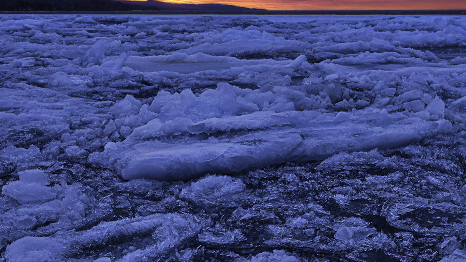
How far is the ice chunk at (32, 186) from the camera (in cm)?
253.7
